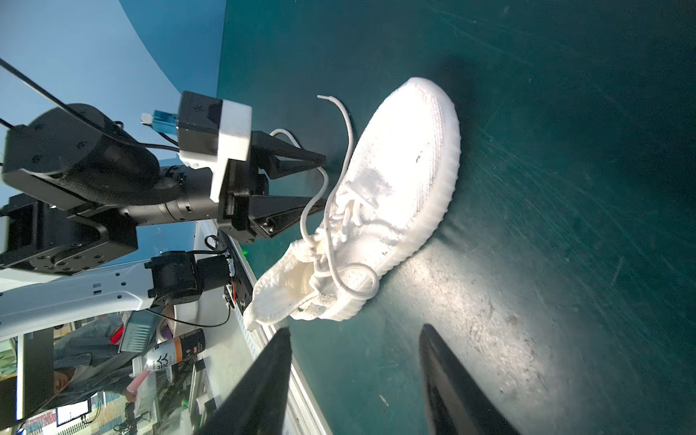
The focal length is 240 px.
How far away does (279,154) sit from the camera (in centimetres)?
26.2

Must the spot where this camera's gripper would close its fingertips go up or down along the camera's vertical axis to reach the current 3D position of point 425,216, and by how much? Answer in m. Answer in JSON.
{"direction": "up", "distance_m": 0.039}

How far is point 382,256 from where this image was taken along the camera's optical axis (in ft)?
0.668

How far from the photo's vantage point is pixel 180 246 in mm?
787

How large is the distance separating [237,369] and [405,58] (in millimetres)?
669

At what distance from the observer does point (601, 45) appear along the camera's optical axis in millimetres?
128

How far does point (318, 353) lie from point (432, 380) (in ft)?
1.011

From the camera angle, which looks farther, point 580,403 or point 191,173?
point 191,173

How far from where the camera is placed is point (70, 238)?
0.212 meters

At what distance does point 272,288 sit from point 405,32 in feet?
0.797

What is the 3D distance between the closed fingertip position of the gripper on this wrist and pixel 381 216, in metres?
0.110

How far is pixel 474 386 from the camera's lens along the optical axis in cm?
6.1

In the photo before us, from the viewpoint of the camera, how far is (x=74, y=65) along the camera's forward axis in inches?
18.20

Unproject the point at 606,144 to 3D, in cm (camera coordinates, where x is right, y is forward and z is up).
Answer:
(13.6, 12.9, 2.7)

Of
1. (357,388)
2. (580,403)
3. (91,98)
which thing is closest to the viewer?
(580,403)

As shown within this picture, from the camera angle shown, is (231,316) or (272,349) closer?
(272,349)

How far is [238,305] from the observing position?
0.511 m

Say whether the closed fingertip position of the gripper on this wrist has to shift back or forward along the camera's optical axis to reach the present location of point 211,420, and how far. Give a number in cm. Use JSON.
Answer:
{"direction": "back", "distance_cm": 3.7}

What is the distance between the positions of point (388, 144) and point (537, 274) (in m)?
0.128

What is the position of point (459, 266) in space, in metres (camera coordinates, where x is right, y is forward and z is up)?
(0.083, 0.188, -0.048)

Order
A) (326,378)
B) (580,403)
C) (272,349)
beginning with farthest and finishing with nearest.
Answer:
(326,378), (580,403), (272,349)

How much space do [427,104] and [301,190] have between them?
0.698 ft

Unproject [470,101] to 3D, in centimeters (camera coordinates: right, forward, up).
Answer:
(8.6, 17.6, 6.6)

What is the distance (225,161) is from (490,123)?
7.63 inches

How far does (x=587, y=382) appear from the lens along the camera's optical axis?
0.460 ft

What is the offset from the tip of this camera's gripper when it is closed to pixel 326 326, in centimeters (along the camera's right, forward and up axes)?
(-3.1, 21.8, -10.2)

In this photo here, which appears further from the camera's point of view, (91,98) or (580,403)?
(91,98)
